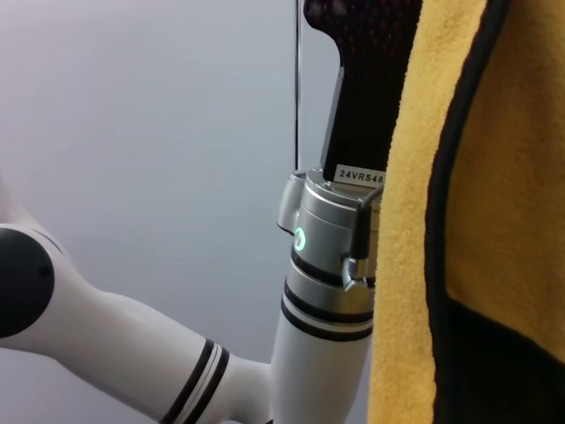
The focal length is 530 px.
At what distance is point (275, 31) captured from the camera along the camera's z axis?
2.198ft

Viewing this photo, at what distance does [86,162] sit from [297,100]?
263mm

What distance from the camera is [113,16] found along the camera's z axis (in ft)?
2.19

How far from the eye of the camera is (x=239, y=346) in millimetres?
617

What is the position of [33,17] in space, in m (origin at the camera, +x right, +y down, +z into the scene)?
(-0.315, -0.242, 0.664)

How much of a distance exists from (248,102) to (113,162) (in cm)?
17.7

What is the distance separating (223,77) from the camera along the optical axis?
2.168 feet

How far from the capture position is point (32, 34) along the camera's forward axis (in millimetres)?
661

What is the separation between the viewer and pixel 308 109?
658mm

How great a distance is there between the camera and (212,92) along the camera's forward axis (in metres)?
0.66

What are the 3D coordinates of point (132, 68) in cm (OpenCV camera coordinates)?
(-19.1, -17.8, 65.9)

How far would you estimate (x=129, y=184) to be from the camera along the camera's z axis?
0.64 m

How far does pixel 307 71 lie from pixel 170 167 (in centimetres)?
20.5

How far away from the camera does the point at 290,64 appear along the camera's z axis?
665 mm

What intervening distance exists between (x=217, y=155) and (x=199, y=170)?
1.13 inches

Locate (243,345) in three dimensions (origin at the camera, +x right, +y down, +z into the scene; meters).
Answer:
(-0.052, 0.152, 0.617)

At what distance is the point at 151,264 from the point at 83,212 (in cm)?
10.1

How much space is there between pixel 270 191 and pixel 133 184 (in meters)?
0.16
